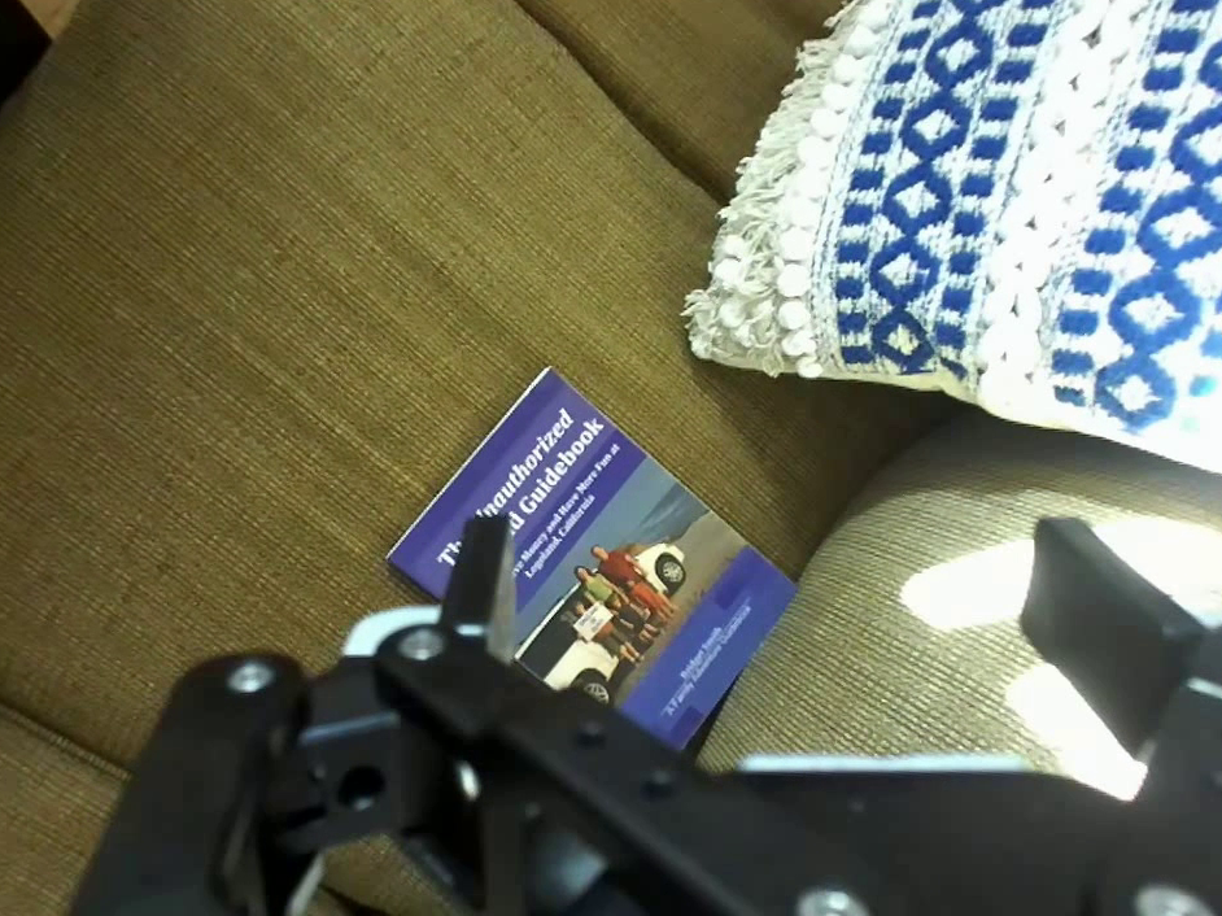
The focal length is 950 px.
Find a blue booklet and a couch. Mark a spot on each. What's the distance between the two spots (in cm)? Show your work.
Blue booklet: pixel (655, 596), depth ≈ 61.8 cm
Couch: pixel (326, 200), depth ≈ 57.2 cm
Difference across the image ≈ 31.7 cm
Depth difference = 61.8 − 57.2 = 4.6 cm
Total distance = √(difference across the image² + depth difference²) = √(31.7² + 4.6²) = 32.0 cm
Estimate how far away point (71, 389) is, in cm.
54.1
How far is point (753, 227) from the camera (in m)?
0.58
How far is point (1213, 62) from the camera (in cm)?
45.0
